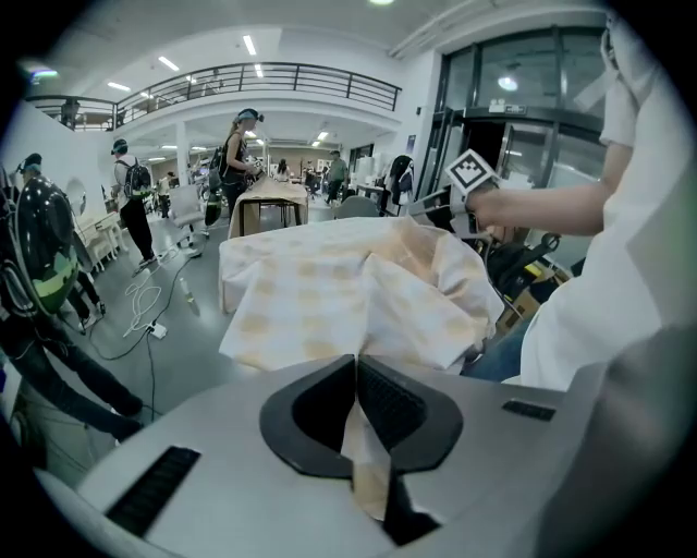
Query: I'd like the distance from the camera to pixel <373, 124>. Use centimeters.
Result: 334.4 centimeters.
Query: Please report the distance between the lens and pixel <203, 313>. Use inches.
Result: 41.7 inches.
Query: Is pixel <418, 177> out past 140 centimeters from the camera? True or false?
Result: True.
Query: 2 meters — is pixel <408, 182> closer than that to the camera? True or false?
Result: False.
